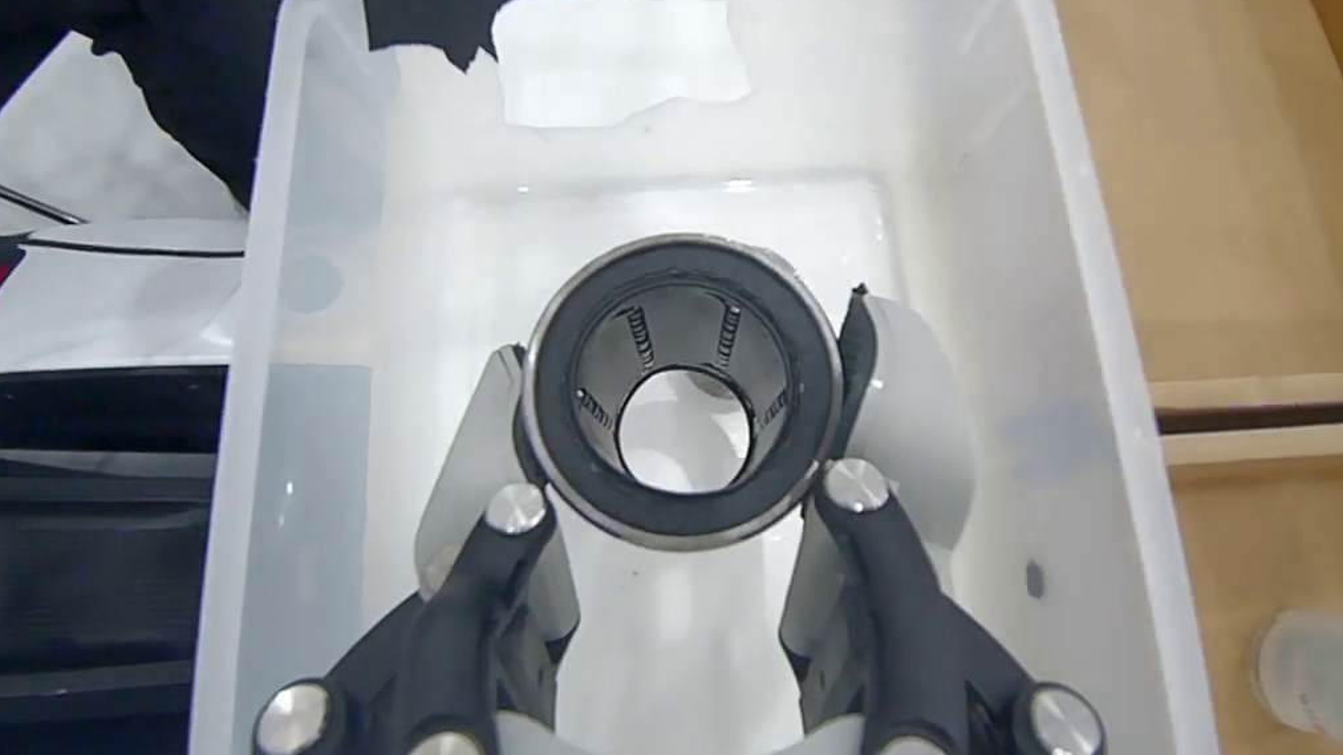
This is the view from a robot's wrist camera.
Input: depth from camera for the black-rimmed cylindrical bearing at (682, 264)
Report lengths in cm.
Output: 11.1 cm
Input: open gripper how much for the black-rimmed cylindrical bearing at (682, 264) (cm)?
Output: 5.1 cm
